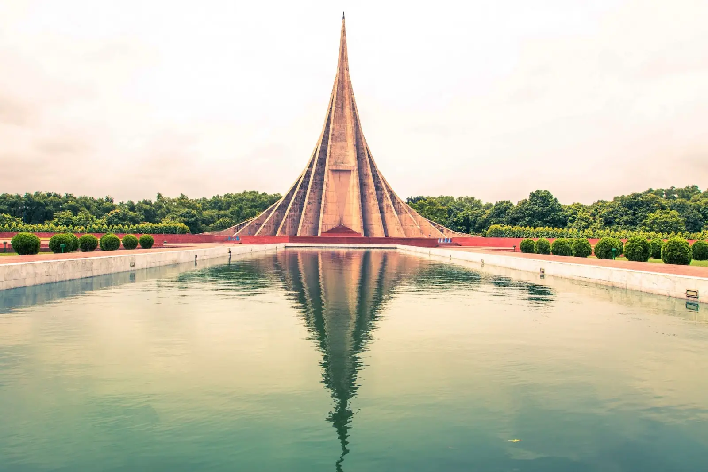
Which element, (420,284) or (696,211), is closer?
(420,284)

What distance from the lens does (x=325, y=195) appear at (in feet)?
177

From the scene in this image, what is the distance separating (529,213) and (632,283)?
1963 inches

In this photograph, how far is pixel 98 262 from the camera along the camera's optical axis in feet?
49.4

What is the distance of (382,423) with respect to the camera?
3803 millimetres

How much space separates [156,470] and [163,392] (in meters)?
1.46

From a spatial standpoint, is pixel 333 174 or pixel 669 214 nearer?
pixel 669 214

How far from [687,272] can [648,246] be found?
6.51m

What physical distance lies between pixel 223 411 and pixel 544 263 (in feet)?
47.4

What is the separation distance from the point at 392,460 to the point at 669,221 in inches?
1875

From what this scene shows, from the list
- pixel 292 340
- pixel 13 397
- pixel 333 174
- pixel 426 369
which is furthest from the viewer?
pixel 333 174

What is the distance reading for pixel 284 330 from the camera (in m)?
7.20

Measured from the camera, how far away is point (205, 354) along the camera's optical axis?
5801mm

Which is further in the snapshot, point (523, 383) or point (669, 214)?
point (669, 214)

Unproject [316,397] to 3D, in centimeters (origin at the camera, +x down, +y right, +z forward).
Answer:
(130, -30, 438)

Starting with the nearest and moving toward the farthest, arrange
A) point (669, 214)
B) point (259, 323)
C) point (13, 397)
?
point (13, 397) → point (259, 323) → point (669, 214)

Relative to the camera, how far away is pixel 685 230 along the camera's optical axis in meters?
46.5

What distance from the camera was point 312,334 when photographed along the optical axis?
22.6ft

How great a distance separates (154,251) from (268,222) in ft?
94.8

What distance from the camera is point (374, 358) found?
5660 millimetres

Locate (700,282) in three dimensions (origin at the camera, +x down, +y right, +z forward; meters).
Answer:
(0.88, 6.61, 10.38)

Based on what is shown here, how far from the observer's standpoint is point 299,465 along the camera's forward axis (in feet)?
10.4

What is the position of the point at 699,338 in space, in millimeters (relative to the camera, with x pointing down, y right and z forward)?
(1300, 4385, 6914)
